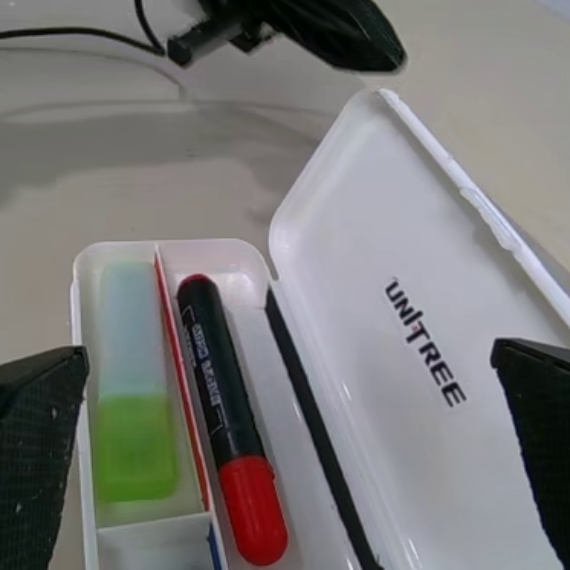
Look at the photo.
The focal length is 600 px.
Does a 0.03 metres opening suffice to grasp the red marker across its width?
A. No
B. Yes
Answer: B.
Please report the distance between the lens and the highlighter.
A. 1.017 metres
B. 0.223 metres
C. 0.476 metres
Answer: B.
